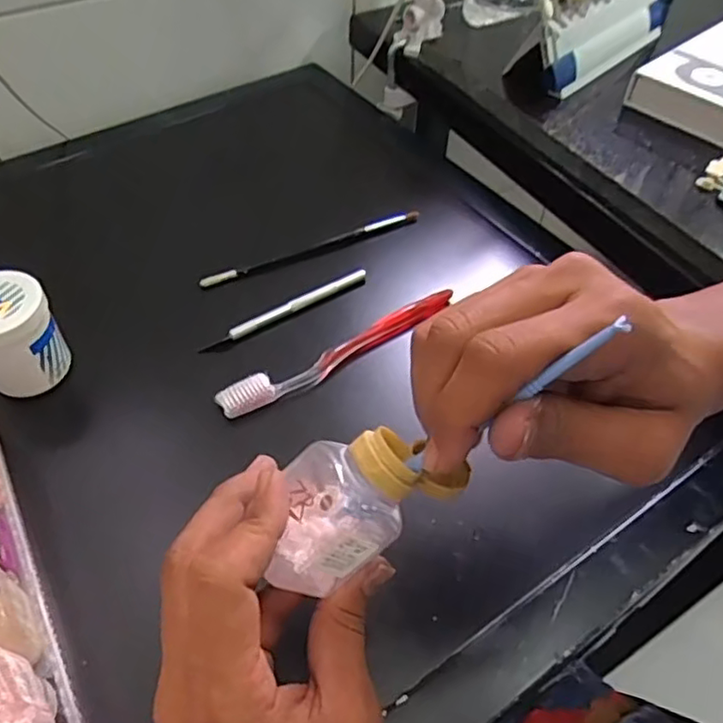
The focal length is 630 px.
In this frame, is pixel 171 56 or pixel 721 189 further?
pixel 171 56

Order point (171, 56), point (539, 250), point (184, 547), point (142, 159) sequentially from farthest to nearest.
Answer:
point (171, 56)
point (142, 159)
point (539, 250)
point (184, 547)

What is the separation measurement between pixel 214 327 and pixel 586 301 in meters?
0.48

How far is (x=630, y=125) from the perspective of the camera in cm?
50.4

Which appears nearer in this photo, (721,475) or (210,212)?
(721,475)

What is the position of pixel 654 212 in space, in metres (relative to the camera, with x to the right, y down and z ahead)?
(0.200, -0.102, 0.440)

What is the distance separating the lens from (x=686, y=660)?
172.2cm

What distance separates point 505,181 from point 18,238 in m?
0.45

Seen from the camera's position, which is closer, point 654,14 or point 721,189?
point 721,189

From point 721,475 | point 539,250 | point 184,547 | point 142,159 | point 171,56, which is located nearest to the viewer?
point 184,547

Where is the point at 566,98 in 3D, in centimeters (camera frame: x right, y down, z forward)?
(16.7, -21.5, 52.3)

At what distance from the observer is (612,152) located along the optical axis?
1.568 feet

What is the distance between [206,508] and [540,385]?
13.9 cm

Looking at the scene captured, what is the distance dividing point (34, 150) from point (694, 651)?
1.90m

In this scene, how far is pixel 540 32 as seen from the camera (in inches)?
19.45

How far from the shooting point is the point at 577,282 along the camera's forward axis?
232 millimetres

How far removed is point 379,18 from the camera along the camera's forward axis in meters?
0.70

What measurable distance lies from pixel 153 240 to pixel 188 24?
21.9cm

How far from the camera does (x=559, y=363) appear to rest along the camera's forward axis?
0.692 feet

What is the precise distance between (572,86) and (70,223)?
0.47 metres

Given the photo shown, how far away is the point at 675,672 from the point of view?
172.0cm

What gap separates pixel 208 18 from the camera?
60.6 cm

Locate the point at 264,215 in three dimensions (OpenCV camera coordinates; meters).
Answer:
(-0.093, -0.139, 0.595)
